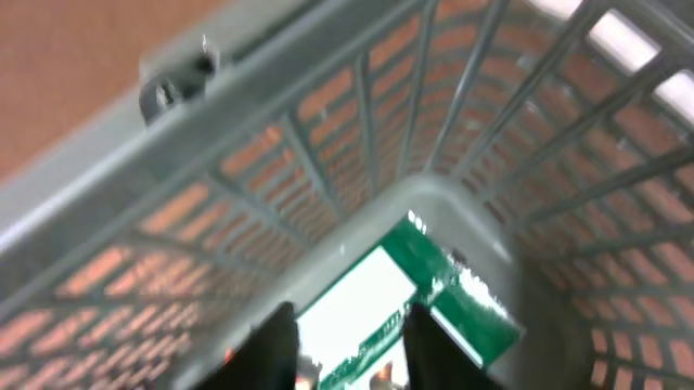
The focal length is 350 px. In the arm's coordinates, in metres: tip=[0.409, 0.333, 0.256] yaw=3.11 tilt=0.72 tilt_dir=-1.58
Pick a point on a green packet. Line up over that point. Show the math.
Green packet: at (406, 272)
Going straight down, the gripper lands at: (353, 298)
Gap right in the image ≈ 0.047 m
Gap up in the image ≈ 0.023 m
Image right, in the arm's axes = (cos(yaw), sin(yaw)) = (cos(3.11), sin(3.11)) = (-1.000, 0.032)
Image up, in the arm's axes = (-sin(yaw), cos(yaw)) = (-0.032, -1.000)
Move = gap right * image right + gap up * image up = 0.047 * (-1.000, 0.032) + 0.023 * (-0.032, -1.000) = (-0.048, -0.021) m
Goal = tip + move = (0.409, 0.333) + (-0.048, -0.021) = (0.361, 0.312) m
Distance to move = sqrt((-0.048)^2 + (-0.021)^2) = 0.052 m
Lined up already (within 0.02 m)? 0.052 >= 0.02, so no
